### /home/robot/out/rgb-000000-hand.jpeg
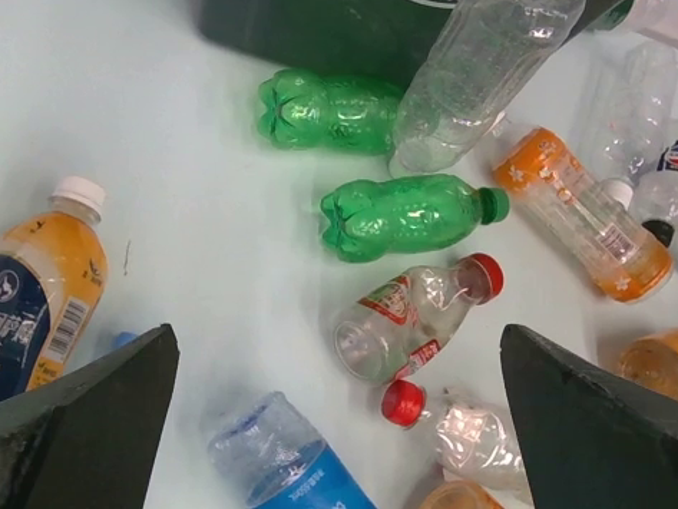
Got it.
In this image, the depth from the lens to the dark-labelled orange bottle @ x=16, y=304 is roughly 29.2 centimetres.
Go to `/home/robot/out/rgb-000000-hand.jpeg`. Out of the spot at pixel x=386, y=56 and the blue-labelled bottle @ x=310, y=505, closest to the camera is the blue-labelled bottle @ x=310, y=505.
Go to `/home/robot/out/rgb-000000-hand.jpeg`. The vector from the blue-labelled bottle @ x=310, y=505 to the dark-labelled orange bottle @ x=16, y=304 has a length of 19.3 centimetres.
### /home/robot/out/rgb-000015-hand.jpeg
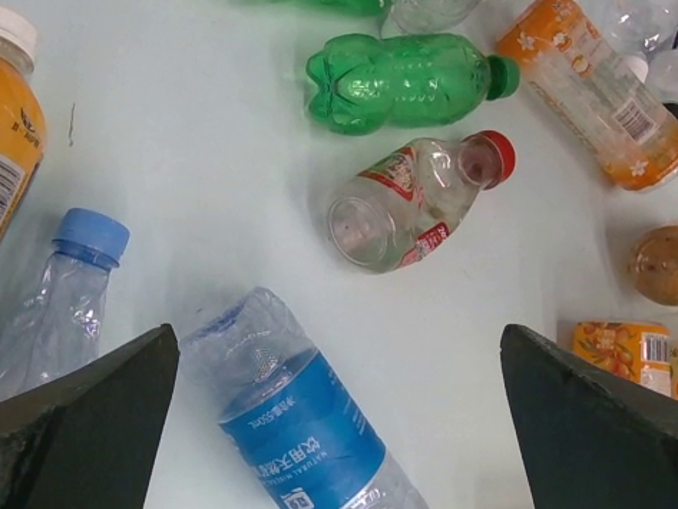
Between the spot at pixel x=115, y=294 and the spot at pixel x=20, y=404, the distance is 21.5 centimetres.
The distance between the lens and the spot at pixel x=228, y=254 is 32.9 centimetres.
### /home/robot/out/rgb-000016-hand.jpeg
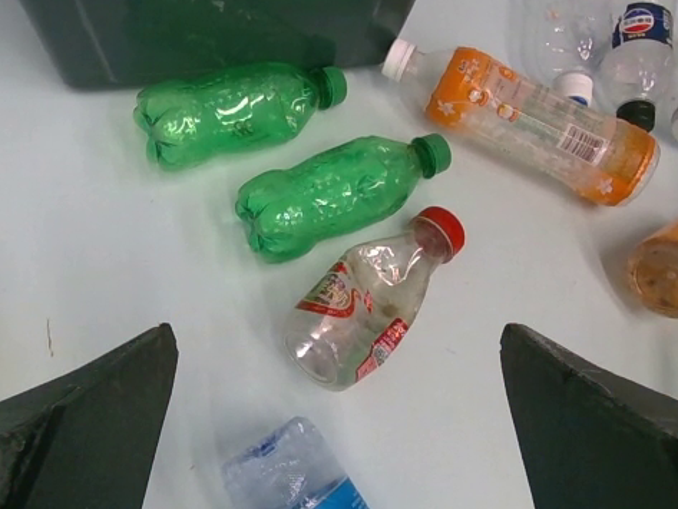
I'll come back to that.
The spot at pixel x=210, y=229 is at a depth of 40.3 centimetres.
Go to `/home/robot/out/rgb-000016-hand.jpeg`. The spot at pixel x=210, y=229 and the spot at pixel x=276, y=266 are 5.4 centimetres apart.
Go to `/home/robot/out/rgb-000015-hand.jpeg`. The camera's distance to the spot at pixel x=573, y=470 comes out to 10.2 centimetres.
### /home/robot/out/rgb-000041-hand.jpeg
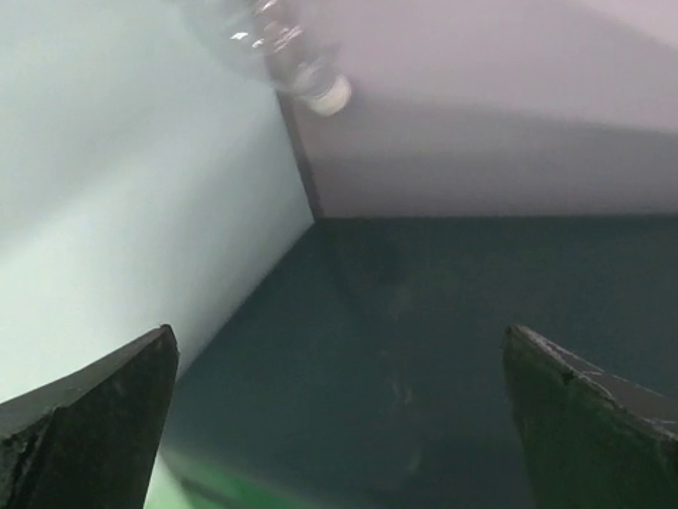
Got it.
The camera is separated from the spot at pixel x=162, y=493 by 30.9 centimetres.
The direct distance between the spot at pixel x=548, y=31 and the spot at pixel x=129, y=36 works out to 22.2 centimetres.
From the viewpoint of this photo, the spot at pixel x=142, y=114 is 27.4 centimetres away.
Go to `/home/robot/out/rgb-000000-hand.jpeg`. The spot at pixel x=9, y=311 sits 29.0 centimetres from the camera.
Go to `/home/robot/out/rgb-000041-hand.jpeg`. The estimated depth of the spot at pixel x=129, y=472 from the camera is 11.7 centimetres.
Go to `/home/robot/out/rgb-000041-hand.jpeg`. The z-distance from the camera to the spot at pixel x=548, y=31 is 31.4 centimetres.
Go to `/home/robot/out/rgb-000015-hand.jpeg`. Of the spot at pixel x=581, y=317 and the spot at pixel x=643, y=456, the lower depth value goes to the spot at pixel x=643, y=456.
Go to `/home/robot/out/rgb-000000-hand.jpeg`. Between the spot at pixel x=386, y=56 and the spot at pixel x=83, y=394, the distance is 39.5 centimetres.
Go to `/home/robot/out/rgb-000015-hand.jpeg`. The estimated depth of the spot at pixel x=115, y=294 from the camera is 29.9 centimetres.
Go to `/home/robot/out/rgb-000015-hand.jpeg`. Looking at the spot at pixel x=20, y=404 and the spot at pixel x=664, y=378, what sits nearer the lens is the spot at pixel x=20, y=404.
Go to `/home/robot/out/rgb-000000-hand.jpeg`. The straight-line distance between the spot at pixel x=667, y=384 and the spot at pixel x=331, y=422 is 28.0 centimetres.
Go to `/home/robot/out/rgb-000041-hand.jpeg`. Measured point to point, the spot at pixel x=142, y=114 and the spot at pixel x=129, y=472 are 20.1 centimetres apart.
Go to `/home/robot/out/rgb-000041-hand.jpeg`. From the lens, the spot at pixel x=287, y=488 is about 24.4 centimetres away.
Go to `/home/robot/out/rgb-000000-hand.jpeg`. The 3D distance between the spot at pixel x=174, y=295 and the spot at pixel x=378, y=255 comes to 15.1 centimetres.
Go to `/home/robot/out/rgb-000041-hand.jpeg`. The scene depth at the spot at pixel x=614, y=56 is 30.6 centimetres.
